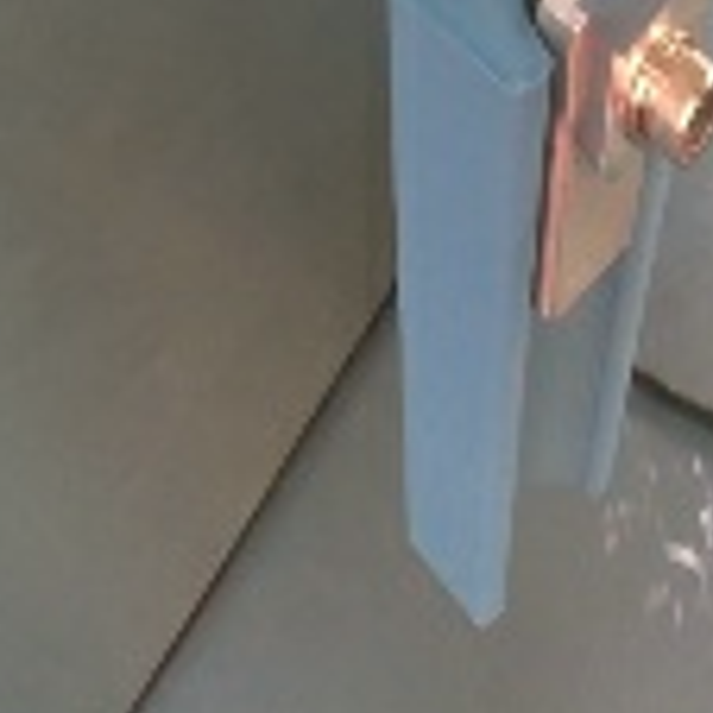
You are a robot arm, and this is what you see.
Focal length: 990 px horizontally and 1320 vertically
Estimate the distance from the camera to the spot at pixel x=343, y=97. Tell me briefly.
Close to 369 mm.
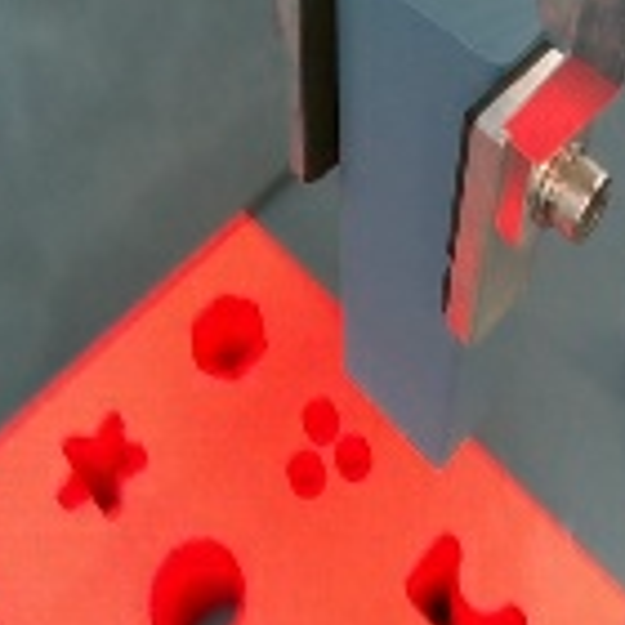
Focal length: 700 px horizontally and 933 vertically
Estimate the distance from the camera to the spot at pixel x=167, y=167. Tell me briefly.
Close to 407 mm.
